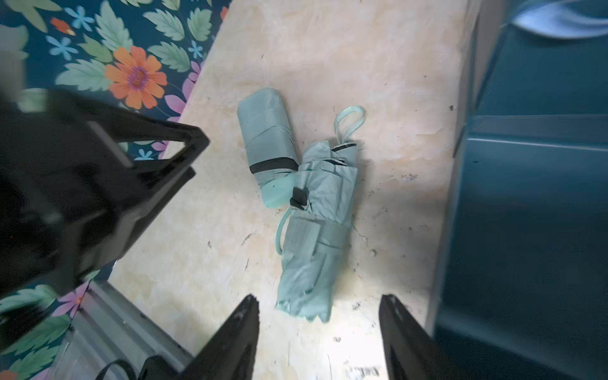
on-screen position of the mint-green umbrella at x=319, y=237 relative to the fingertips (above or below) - above
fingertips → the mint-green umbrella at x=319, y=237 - 0.099 m
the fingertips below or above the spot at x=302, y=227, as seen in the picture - below
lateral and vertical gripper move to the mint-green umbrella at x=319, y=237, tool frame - 0.006 m right; 0.037 m down
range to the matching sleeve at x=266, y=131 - 0.279 m
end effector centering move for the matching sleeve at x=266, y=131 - 0.061 m left; 0.023 m up
